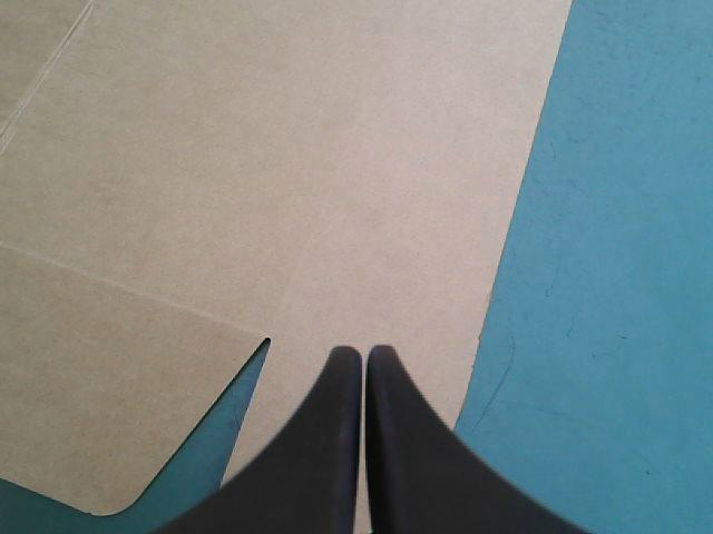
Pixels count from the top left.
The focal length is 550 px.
1. Could you estimate how far pixel (394, 295) is from the camera (millimeters)? A rough figure will do. Leave out the unit.
237
2. Give the depth of pixel (558, 131) relative to the camera. In millimeters, please. A rough figure will do. Leave out the unit.
278
3. Need depth of pixel (147, 280) from the camera. In millimeters, please. A rough figure will do. Leave out the unit.
231
4. If I'm looking through this camera, how far away is pixel (101, 517) (millimeters)? A rough figure will do. Leave out the unit.
198
5. How far into the scene is pixel (502, 329), counting from the camera (millimeters)? A rough figure will do. Leave out the unit.
235
6. Depth order question: does pixel (451, 191) come after pixel (75, 387) going away from the camera? (yes/no)
yes
7. Quick check: how far is pixel (101, 517) from pixel (75, 387) (millimeters)? A rough figure will do. Leave out the unit.
48
8. Estimate, in the real 3D scene, the distance from pixel (502, 329) to pixel (394, 295). In millimeters, please. A rough figure will do. Leave out the unit.
48
